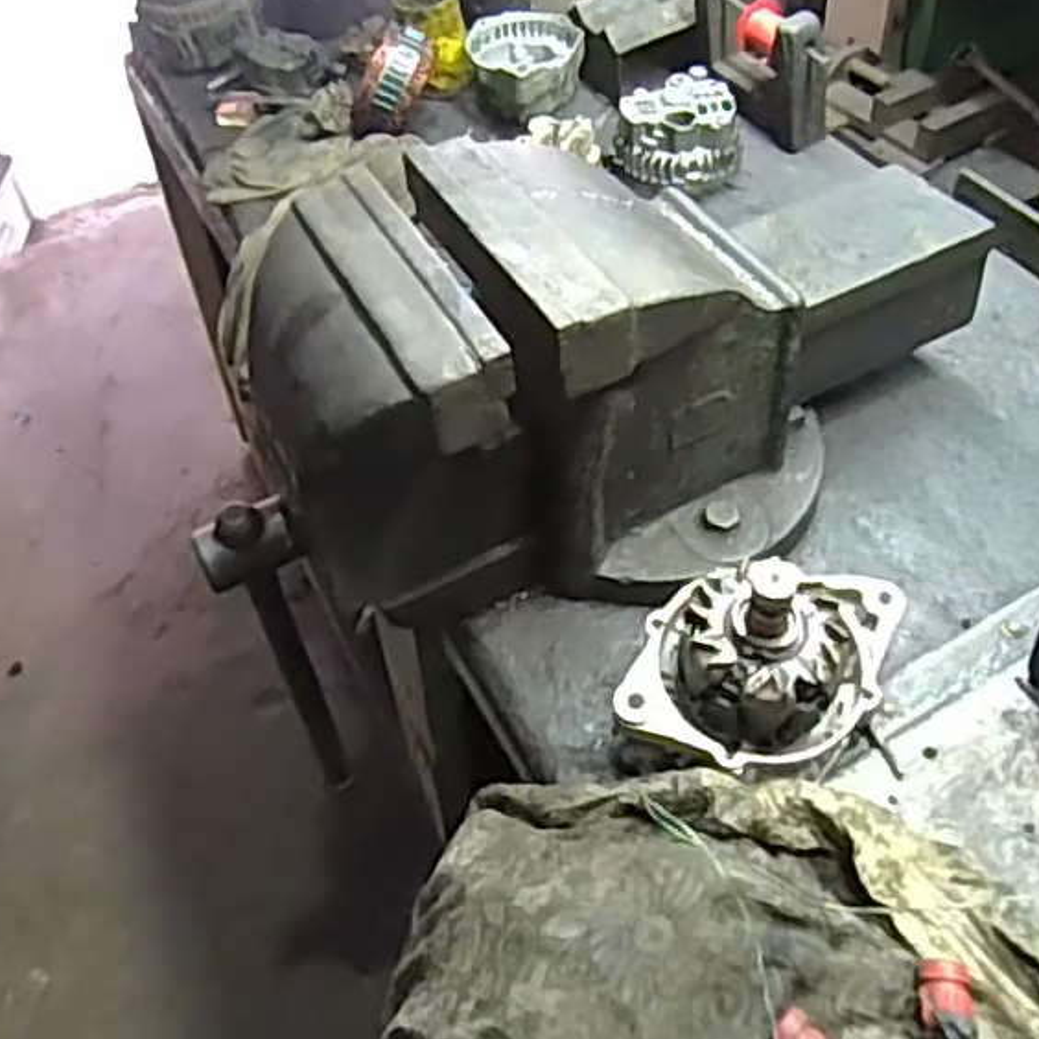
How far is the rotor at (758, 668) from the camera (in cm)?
60.7
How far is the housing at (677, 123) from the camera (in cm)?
105.1
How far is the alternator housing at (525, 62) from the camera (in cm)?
118.3
